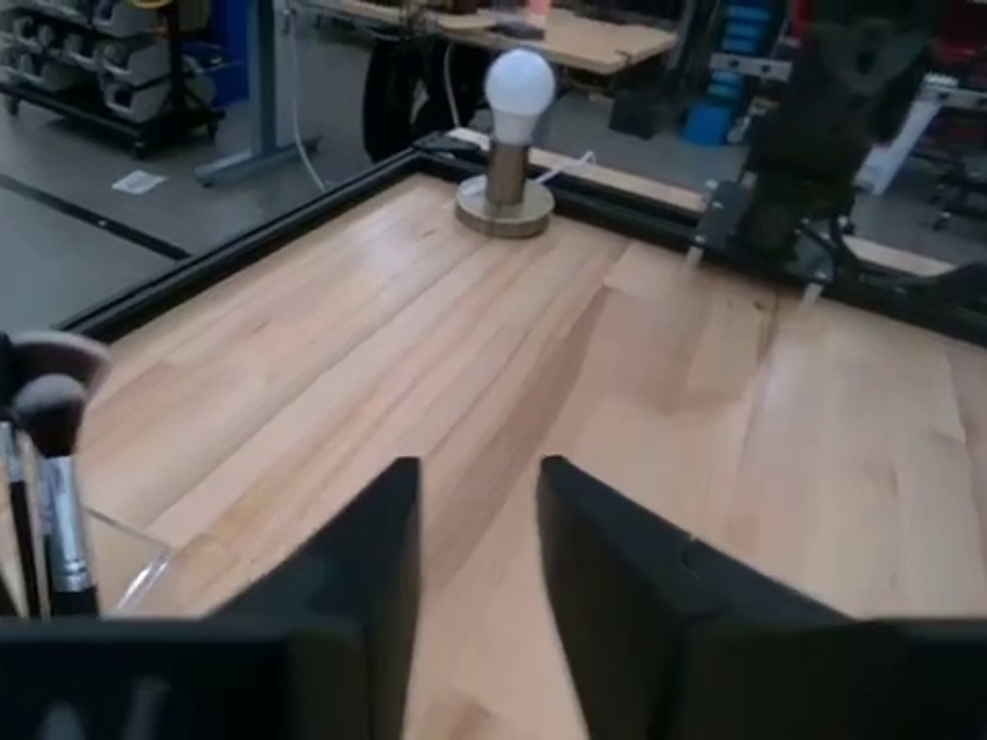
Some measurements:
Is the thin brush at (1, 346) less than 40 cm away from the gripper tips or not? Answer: Yes.
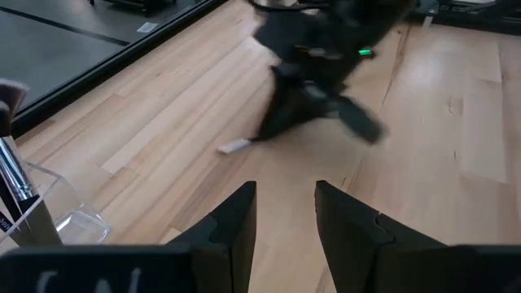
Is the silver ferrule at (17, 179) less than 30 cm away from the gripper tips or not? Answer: Yes.
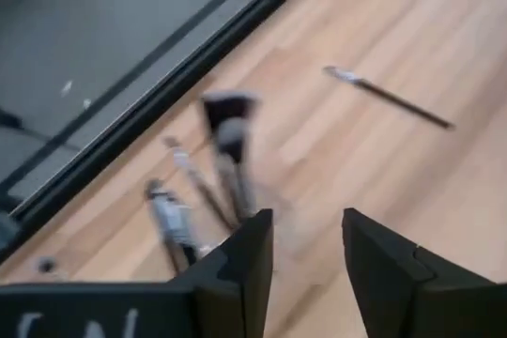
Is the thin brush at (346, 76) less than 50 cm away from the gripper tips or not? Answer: Yes.
